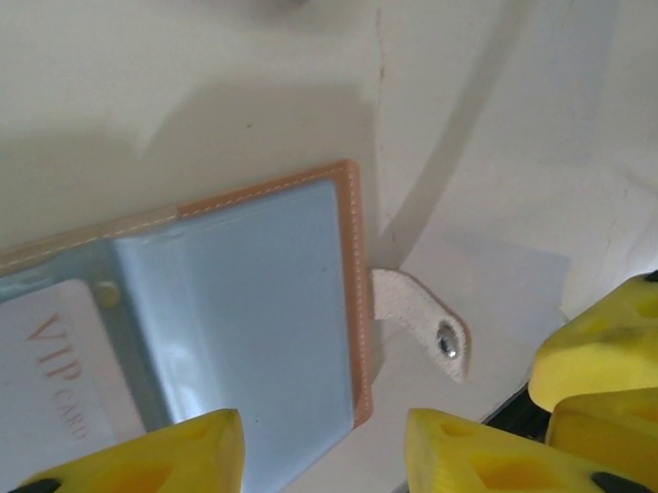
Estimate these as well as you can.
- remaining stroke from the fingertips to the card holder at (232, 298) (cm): 2.8
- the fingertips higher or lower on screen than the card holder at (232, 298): lower
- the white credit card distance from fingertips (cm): 5.8
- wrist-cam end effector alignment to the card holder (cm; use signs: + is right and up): (-2.3, 1.6)
